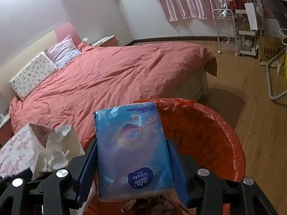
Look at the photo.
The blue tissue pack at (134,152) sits 102 mm from the camera.
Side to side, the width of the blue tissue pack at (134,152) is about 47 mm.
